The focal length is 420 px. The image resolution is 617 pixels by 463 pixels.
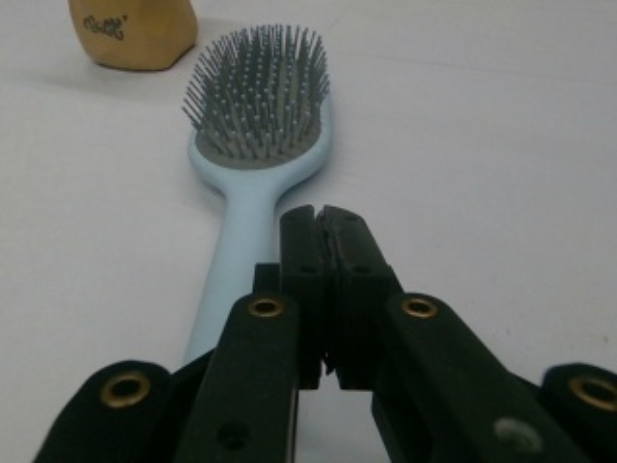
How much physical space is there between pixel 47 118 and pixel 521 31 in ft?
1.06

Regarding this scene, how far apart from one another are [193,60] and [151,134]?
88 millimetres

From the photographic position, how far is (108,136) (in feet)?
0.79

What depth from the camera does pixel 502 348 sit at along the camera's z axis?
14.4cm

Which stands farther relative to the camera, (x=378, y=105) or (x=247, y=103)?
(x=378, y=105)

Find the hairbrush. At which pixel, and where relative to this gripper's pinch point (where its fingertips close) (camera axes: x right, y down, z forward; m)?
(257, 107), offset (-0.026, -0.064, 0.079)

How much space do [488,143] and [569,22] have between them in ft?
0.52

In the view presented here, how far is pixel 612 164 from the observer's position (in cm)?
20.2

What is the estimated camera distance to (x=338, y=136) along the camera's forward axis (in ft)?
0.75

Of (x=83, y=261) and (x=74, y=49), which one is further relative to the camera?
(x=74, y=49)

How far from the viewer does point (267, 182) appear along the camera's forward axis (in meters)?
0.18

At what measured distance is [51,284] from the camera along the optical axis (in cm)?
17.0

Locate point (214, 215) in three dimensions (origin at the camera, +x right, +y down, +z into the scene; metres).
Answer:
(-0.044, -0.008, 0.193)

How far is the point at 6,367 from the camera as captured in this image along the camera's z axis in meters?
0.15

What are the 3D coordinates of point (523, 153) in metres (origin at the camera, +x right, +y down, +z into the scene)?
(0.105, -0.038, 0.211)

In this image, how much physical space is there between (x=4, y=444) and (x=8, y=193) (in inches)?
5.29

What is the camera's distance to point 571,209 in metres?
0.18

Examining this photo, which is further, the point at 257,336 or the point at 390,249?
the point at 390,249

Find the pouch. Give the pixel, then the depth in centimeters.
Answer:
(132, 33), 26.5 centimeters
